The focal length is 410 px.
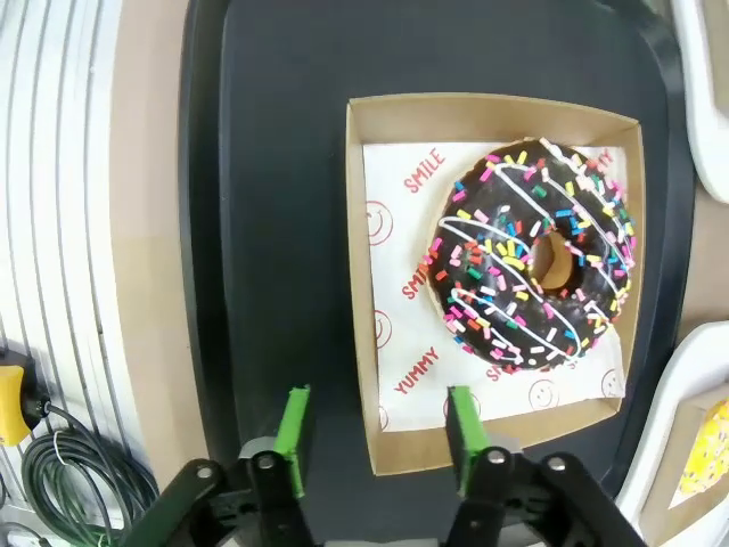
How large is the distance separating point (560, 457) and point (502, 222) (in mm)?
84

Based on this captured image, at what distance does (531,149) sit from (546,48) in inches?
3.01

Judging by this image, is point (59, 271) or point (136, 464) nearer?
point (59, 271)

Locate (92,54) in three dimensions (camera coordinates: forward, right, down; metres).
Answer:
(0.255, -0.231, -0.193)

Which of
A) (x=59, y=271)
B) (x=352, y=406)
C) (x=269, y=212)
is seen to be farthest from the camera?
(x=59, y=271)

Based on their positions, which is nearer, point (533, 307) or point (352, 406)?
point (533, 307)

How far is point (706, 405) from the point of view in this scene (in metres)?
0.210

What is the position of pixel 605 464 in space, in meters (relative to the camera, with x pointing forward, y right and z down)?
(0.230, 0.166, 0.125)

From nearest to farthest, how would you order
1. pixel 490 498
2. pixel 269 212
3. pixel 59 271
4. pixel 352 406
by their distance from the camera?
1. pixel 490 498
2. pixel 269 212
3. pixel 352 406
4. pixel 59 271

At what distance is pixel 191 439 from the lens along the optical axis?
182mm

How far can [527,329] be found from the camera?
14.9 centimetres

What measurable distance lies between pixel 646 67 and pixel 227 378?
0.283 meters

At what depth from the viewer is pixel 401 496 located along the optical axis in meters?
0.208

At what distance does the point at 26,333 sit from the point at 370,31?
0.385m

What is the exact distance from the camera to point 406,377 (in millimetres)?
184

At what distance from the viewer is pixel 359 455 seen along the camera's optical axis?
199 millimetres

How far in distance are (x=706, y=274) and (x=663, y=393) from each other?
0.092 metres

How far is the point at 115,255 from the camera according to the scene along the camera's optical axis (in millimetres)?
161

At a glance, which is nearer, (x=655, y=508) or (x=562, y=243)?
(x=562, y=243)

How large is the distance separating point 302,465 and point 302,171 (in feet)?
0.374

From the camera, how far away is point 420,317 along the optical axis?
0.586 feet

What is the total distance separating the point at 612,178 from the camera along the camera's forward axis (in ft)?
0.536

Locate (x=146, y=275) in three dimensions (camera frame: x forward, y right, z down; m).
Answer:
(0.165, -0.097, -0.003)
